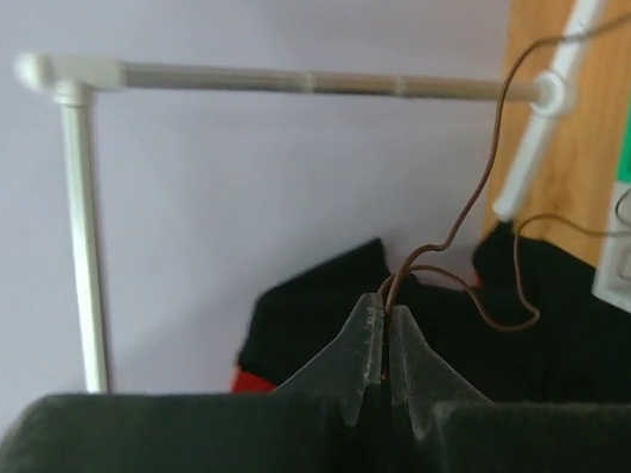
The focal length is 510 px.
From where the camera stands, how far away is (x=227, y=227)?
670 millimetres

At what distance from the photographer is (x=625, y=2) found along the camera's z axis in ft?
1.743

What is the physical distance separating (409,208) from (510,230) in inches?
5.99

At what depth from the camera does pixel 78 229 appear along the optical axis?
1.383 ft

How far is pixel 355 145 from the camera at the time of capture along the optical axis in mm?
698

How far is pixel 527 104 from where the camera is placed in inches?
27.05

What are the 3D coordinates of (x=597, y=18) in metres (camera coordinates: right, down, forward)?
(0.330, -0.257, 0.559)

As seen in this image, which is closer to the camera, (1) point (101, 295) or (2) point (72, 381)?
(1) point (101, 295)

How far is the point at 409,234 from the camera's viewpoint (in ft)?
2.500

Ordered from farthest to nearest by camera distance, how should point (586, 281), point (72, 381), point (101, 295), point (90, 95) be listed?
1. point (72, 381)
2. point (586, 281)
3. point (101, 295)
4. point (90, 95)

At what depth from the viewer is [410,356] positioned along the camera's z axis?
0.095m

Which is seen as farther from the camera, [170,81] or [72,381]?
[72,381]

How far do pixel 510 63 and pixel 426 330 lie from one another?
40.6cm

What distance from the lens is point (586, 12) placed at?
561mm

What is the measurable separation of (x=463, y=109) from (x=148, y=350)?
1.782ft

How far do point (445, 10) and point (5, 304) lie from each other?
648mm

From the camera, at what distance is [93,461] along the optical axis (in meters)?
0.034

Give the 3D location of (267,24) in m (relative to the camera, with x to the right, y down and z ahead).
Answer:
(-0.054, -0.251, 0.620)

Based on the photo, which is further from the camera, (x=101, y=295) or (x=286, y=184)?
(x=286, y=184)

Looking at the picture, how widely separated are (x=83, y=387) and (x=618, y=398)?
63.3cm

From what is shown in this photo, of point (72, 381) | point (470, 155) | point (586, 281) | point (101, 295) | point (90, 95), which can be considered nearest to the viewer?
point (90, 95)

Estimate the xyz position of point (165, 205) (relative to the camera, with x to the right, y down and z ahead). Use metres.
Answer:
(-0.175, -0.037, 0.641)
